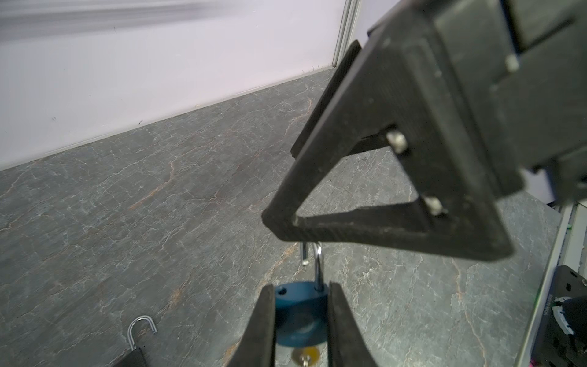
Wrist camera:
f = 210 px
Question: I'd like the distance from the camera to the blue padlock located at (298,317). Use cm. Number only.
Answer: 7.5

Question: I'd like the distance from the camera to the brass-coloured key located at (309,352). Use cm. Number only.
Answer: 6.0

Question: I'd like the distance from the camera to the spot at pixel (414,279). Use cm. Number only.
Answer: 32.8

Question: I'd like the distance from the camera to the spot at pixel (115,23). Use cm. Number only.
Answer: 37.2

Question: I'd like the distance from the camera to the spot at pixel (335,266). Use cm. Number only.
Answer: 32.6

